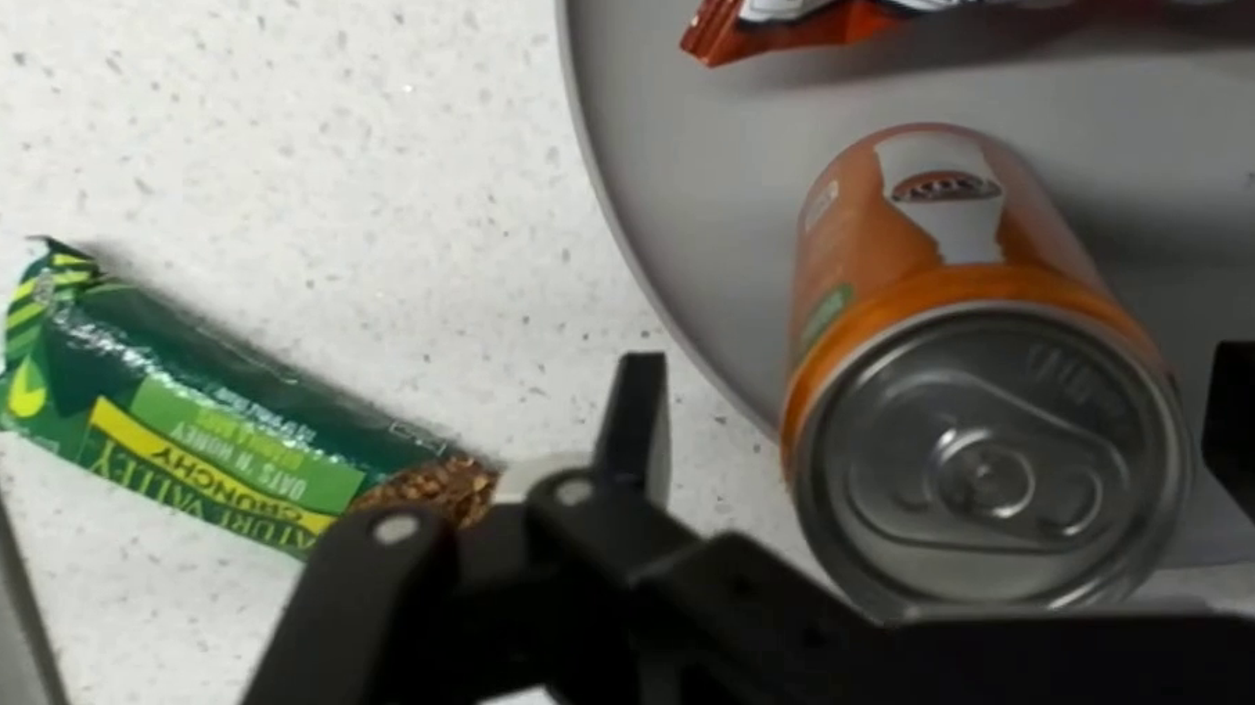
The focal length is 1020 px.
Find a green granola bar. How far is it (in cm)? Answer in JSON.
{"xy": [186, 410], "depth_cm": 23.1}
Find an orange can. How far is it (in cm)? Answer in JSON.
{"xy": [977, 381], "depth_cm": 13.6}
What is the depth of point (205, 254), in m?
0.244
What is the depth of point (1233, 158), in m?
0.225
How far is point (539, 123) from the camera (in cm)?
23.0
